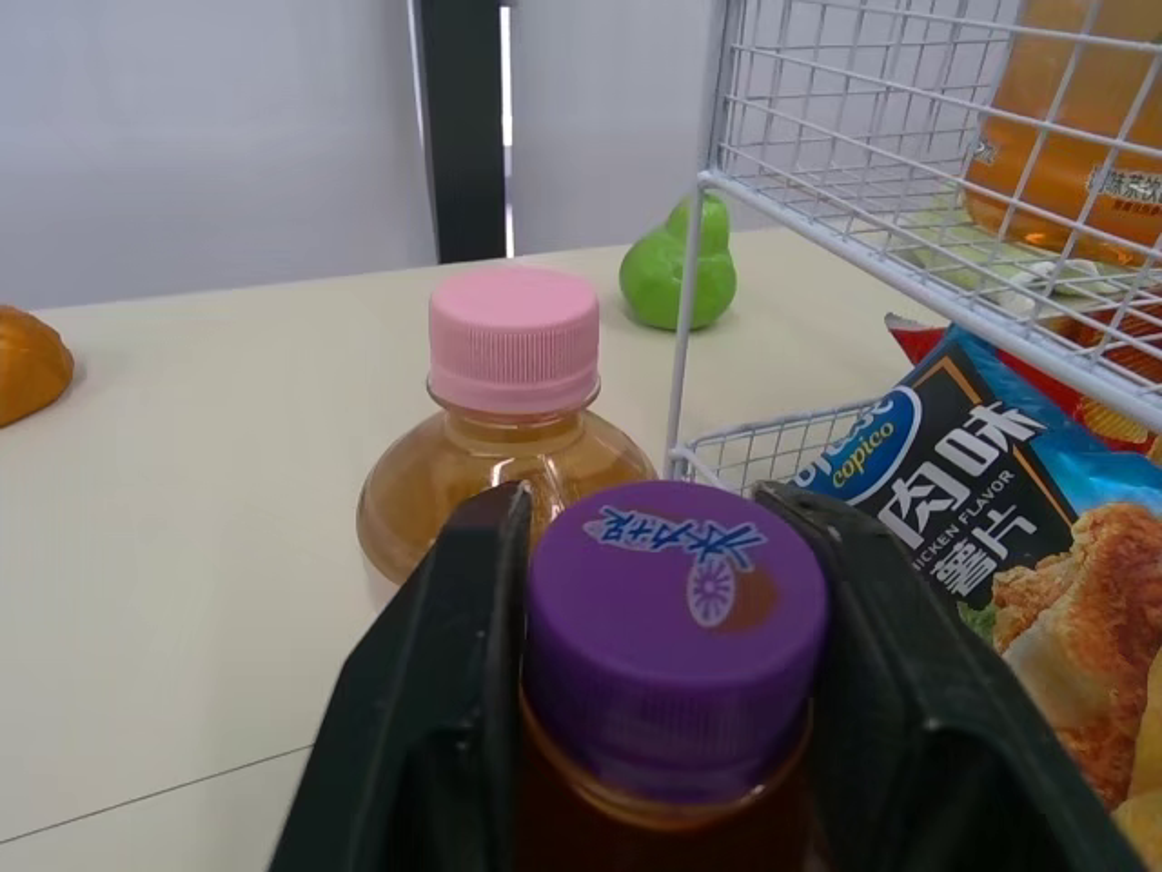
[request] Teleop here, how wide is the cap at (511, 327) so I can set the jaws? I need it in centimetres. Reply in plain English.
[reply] The cap at (511, 327) has a width of 2.6 centimetres.
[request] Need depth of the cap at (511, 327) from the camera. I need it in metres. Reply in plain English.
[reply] The camera sees the cap at (511, 327) at a depth of 0.103 metres.
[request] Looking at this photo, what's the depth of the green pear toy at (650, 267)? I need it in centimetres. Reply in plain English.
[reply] The distance between the lens and the green pear toy at (650, 267) is 44.5 centimetres.
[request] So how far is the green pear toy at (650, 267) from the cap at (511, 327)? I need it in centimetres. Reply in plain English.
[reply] The cap at (511, 327) lies at a distance from the green pear toy at (650, 267) of about 35.7 centimetres.
